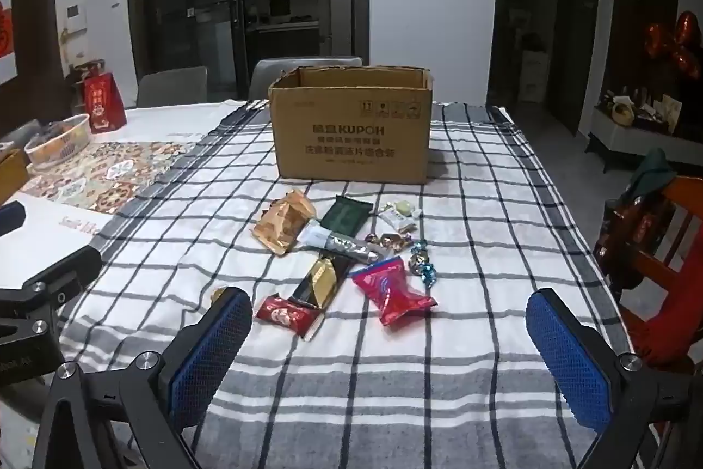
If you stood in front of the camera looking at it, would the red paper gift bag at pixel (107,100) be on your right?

yes

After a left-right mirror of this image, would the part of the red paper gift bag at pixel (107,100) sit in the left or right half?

right

